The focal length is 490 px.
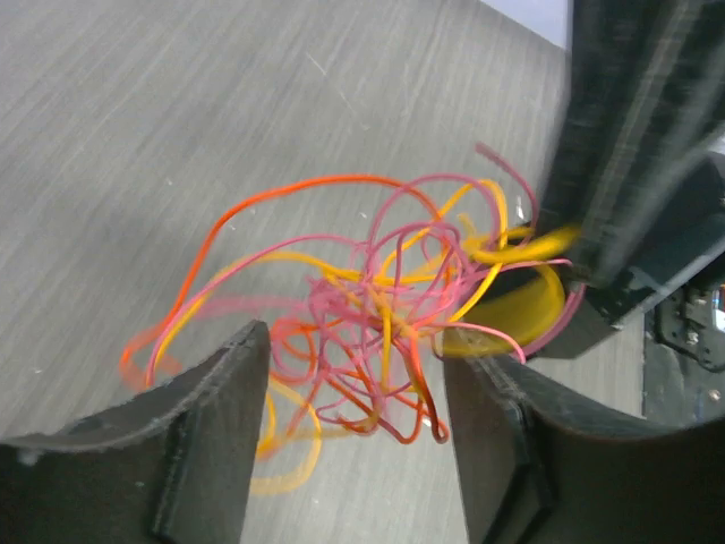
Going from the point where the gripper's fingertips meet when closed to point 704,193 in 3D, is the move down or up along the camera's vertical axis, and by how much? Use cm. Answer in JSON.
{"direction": "up", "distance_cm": 6.1}

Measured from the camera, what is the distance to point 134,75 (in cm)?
39.7

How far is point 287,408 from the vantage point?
0.328 metres

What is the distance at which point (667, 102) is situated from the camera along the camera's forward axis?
0.225 feet

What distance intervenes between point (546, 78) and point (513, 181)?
18.3 cm

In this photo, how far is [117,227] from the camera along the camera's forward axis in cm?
34.2

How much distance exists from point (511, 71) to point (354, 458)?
0.463 meters

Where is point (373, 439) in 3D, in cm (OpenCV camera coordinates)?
(0.8, 11.6, 33.9)

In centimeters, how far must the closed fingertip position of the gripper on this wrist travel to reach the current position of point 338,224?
25.9

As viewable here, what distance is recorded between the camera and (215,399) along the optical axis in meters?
0.090

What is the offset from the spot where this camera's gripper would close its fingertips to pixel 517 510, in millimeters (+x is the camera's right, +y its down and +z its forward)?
(25, 20, -70)

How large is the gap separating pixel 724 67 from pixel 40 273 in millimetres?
357

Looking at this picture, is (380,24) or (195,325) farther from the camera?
(380,24)

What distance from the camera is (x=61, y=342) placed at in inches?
11.90

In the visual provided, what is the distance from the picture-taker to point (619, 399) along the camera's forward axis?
42.0 centimetres

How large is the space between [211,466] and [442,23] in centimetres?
58.1

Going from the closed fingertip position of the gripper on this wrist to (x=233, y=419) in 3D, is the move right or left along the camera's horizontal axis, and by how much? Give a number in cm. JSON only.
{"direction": "left", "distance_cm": 2.7}

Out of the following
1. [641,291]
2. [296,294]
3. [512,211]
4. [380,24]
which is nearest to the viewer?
[641,291]

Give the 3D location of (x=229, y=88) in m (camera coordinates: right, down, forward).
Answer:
(-0.114, -0.157, 0.422)

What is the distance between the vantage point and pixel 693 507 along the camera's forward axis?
4.3 centimetres

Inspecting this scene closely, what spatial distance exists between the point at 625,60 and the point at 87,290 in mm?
333

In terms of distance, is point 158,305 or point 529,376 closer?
point 529,376

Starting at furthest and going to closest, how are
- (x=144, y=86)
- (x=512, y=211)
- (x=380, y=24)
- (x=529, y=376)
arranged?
1. (x=380, y=24)
2. (x=512, y=211)
3. (x=144, y=86)
4. (x=529, y=376)

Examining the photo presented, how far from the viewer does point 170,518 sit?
0.069 m

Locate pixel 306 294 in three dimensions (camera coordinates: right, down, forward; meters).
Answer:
(-0.042, 0.016, 0.367)

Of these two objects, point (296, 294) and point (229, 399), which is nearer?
point (229, 399)

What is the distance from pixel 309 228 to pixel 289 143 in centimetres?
8.2
